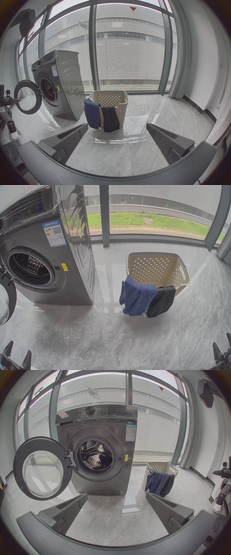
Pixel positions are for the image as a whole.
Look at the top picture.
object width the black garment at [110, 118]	12.9 centimeters.
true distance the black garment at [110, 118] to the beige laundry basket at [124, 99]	27.9 centimeters.
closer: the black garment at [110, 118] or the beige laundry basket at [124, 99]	The black garment.
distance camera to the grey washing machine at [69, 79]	58.6 centimeters.
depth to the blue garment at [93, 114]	48.9 centimeters.
